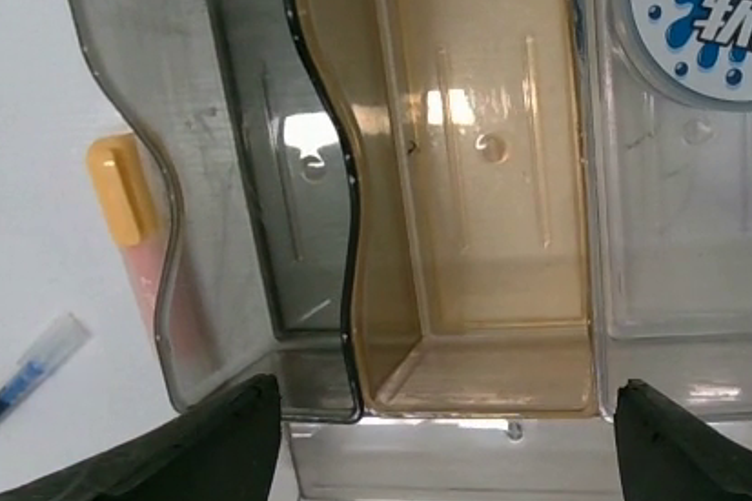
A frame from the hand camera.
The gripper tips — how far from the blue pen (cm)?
28.0
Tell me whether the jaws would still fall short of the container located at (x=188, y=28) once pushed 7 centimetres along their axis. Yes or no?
yes
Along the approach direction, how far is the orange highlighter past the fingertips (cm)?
15.1
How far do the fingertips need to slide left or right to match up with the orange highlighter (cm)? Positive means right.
-14.3
